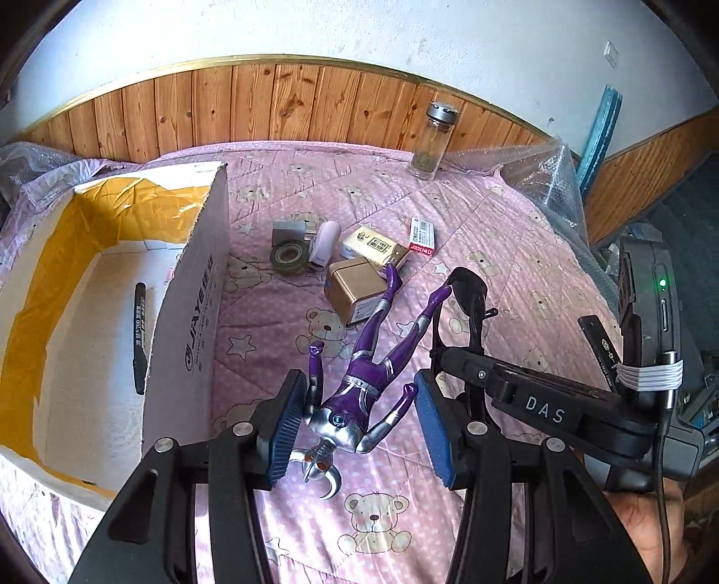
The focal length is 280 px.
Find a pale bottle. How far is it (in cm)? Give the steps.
Pixel: (326, 242)
Edges: (313, 267), (333, 221)
Size in the image = sqrt((333 - 313)**2 + (267 - 221)**2) = 50 px
Physical size ~ 6.2 cm
Depth = focal length * physical size / size in the image = 280 * 6.2 / 50 = 34.7 cm
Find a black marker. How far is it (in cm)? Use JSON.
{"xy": [140, 332], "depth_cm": 21.6}
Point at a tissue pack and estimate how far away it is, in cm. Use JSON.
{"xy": [373, 244], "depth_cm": 34.3}
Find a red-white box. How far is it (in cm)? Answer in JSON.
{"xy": [423, 235], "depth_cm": 40.0}
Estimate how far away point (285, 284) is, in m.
0.307
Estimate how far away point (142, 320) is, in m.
0.224
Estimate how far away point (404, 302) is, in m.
0.328
